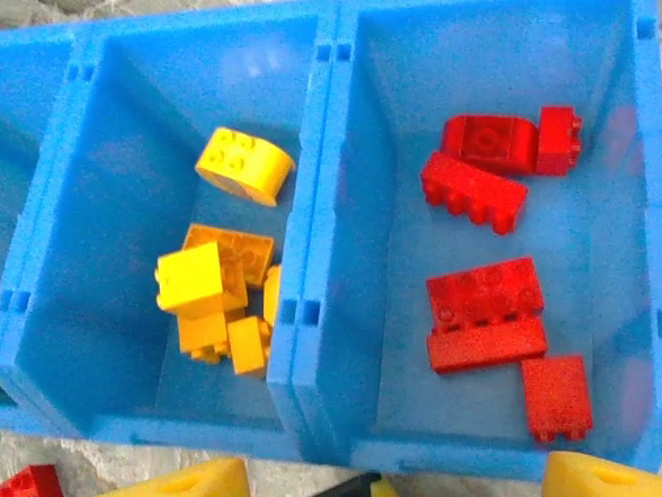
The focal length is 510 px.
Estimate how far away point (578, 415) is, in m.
0.261
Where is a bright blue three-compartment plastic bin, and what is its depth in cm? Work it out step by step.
Pixel: (93, 116)
Edges: (300, 1), (331, 461)
Span in the image = √((331 − 300)² + (461 − 1)²) = 461 px
Physical span ≈ 23.9 cm
Depth = focal length × physical span ÷ span in the image = 510 × 23.9 ÷ 461 = 26.4 cm
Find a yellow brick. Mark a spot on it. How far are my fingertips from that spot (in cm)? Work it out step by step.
Where the fingertips would meet: pixel (396, 480), depth ≈ 9.3 cm
Yellow brick: pixel (241, 164), depth ≈ 33.4 cm
Forward = object depth − fingertip depth = 33.4 − 9.3 = 24.1 cm
Right of the fingertips ≈ -9.9 cm
Down from the fingertips ≈ -11.5 cm
Total distance = √(forward² + right² + down²) = √(24.1² + (-9.9)² + (-11.5)²) = 28.5 cm
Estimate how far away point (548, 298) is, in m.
0.310
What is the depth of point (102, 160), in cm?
29.3
